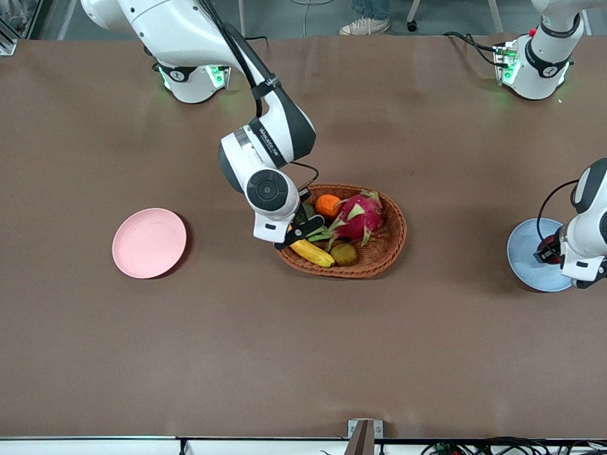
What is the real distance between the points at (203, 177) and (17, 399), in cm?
69.4
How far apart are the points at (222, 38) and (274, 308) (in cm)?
65.0
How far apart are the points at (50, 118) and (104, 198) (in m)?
0.352
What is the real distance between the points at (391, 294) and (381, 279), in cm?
4.6
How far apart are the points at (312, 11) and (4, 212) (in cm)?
196.6
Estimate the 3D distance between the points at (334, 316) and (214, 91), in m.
0.793
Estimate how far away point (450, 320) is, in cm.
105.3
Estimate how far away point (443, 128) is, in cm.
124.9
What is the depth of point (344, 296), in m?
1.074
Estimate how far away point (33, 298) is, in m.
1.082
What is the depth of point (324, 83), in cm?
129.9
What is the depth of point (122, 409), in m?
0.985
